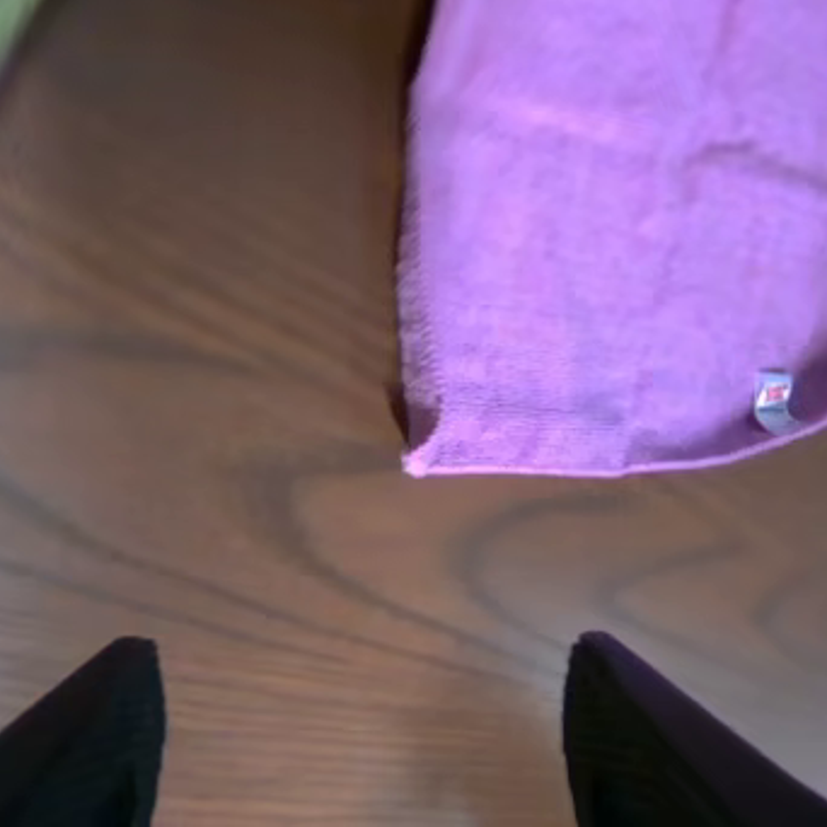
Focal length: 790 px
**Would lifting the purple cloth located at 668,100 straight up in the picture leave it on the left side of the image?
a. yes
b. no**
b

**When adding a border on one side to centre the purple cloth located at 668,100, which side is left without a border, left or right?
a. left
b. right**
a

